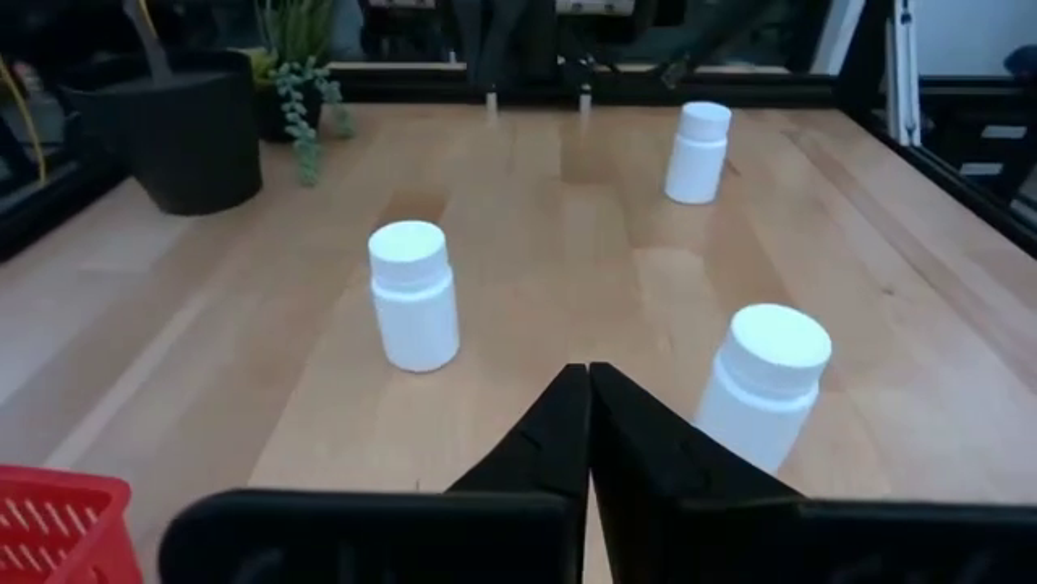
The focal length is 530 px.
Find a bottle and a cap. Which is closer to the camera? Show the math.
Bottle: at (412, 274), depth ≈ 23.6 cm
Cap: at (775, 349), depth ≈ 18.3 cm
Comparison: 18.3 < 23.6
Closer to the camera: cap
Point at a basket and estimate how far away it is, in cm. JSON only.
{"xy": [41, 541], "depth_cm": 16.1}
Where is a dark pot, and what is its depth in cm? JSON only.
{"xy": [174, 128], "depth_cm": 34.9}
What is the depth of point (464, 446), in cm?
23.3
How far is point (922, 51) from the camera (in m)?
0.616
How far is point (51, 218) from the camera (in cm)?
38.3
